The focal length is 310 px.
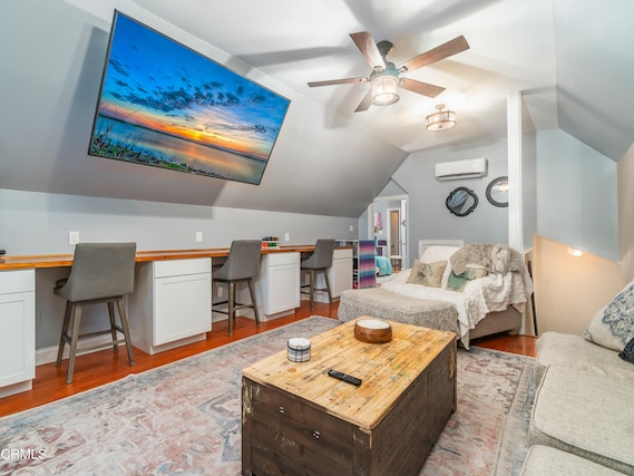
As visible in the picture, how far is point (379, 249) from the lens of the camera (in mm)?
9409

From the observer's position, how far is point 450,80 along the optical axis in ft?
10.3

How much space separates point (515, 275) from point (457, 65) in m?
2.05

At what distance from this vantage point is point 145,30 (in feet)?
6.48

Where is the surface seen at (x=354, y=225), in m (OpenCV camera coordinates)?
(0.78, -0.26, 6.53)

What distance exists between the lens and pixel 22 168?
2.24 meters

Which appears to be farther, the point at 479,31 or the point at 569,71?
the point at 569,71

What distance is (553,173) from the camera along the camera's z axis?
4.64 meters

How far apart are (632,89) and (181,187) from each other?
386 centimetres

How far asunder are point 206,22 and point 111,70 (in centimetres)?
73

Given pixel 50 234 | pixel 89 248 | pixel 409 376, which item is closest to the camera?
pixel 409 376

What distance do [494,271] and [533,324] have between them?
137 centimetres

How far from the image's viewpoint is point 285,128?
3.54 m

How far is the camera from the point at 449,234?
17.9 ft

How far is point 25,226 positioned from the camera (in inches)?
92.9

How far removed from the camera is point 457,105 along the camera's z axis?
3.75 metres

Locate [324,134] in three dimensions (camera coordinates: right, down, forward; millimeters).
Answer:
(91, -1324, 3977)

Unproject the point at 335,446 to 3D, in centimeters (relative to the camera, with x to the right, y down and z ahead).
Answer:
(6, 70, 105)

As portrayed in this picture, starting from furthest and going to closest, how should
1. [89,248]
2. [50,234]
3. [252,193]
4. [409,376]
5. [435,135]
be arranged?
[435,135] > [252,193] > [50,234] > [89,248] > [409,376]

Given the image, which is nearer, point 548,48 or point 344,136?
point 548,48

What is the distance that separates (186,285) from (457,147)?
4811 millimetres

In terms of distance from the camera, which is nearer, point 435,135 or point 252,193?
point 252,193

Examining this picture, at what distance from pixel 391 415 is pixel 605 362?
1.18m
